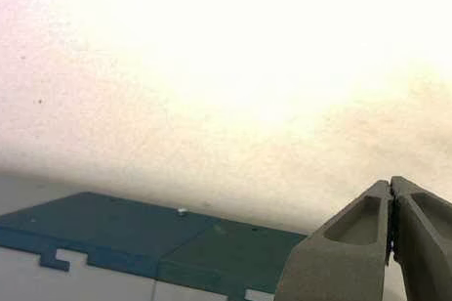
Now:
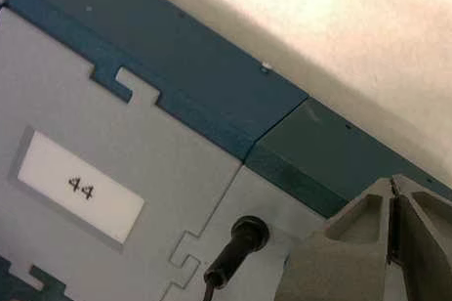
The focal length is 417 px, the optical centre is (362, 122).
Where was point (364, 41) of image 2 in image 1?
hidden
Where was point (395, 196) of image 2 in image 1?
on the gripper
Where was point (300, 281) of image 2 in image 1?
on the gripper
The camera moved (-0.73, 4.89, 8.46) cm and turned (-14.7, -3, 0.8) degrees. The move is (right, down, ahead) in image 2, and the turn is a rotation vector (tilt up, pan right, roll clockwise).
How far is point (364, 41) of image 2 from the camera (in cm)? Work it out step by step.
Same point in image 1: hidden, so can't triangulate
Depth ≈ 21.1 cm
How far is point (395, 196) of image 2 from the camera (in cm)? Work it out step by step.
Same point in image 1: it moves with the camera, so can't triangulate
Depth ≈ 12.3 cm
